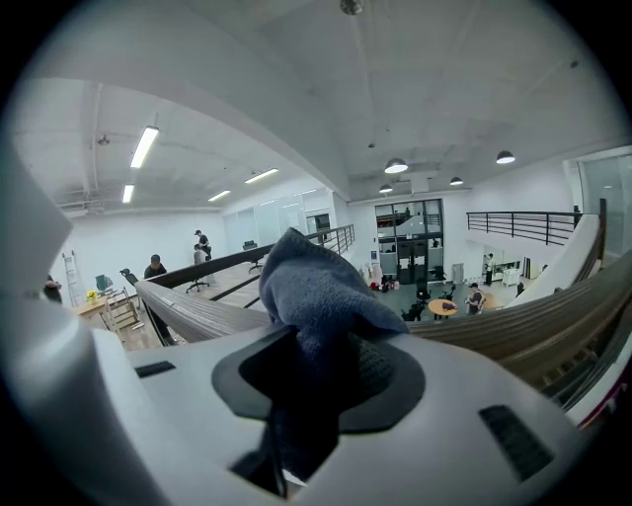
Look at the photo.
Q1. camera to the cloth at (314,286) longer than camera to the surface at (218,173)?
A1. no

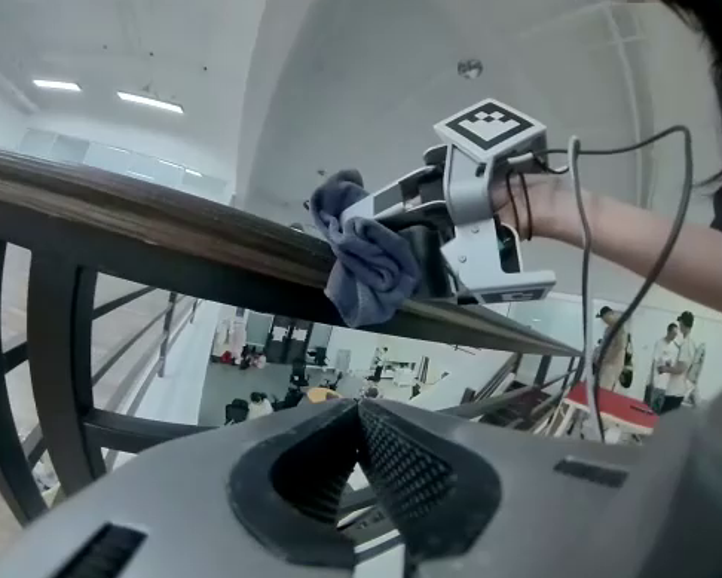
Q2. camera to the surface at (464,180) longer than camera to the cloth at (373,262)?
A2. no

